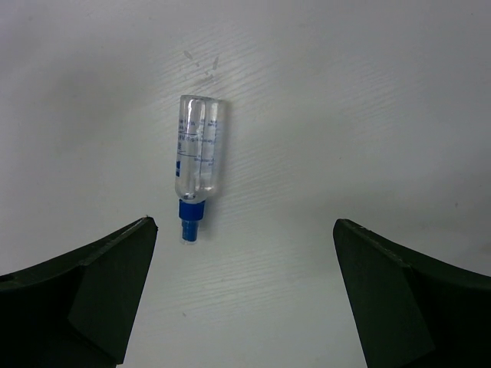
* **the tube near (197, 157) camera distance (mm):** 249
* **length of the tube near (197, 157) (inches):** 5.0
